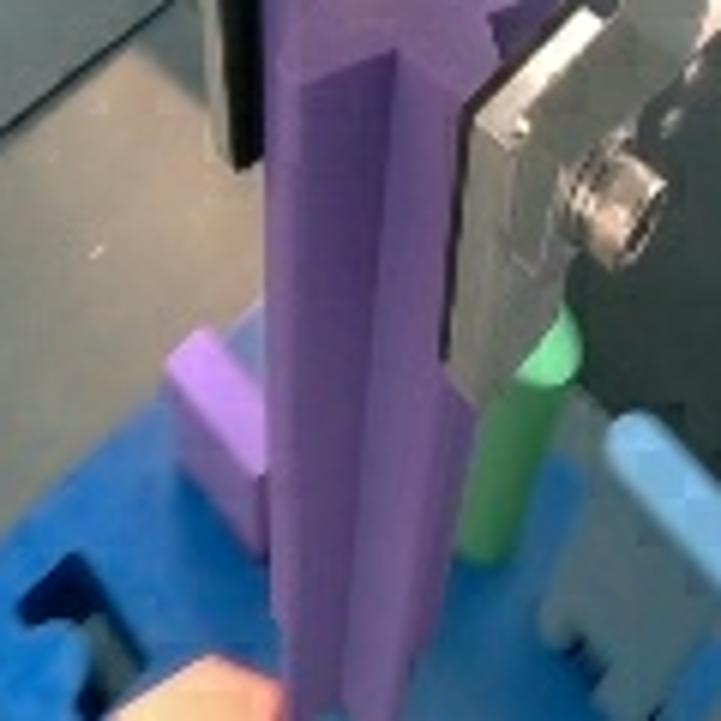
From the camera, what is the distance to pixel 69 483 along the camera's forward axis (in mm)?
385

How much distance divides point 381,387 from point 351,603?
53mm

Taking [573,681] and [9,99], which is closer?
[573,681]

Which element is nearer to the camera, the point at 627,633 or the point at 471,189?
the point at 471,189

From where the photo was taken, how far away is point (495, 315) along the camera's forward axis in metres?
0.122

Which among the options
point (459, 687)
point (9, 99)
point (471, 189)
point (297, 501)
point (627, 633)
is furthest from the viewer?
point (9, 99)

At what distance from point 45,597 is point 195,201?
0.205 metres

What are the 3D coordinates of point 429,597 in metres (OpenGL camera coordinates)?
(0.014, -0.037, -0.192)

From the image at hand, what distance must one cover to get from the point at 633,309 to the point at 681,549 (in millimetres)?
183

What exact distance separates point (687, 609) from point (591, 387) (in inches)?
7.81

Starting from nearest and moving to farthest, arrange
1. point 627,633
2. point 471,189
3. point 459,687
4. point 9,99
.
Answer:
point 471,189 → point 627,633 → point 459,687 → point 9,99

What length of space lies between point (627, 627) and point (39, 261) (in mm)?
332

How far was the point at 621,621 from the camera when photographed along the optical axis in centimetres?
32.6

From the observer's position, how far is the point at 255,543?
1.211ft

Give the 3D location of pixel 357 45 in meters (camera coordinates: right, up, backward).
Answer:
(0.000, 0.031, -0.124)

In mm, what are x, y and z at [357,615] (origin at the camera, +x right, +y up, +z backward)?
(-1, -41, -198)

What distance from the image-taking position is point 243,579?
0.373m

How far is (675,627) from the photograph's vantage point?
30.3 cm

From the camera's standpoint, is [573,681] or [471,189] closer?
[471,189]

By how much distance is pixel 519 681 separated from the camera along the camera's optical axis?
1.191ft

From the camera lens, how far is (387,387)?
15.7 centimetres

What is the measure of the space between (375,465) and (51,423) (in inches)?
12.73

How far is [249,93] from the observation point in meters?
0.147
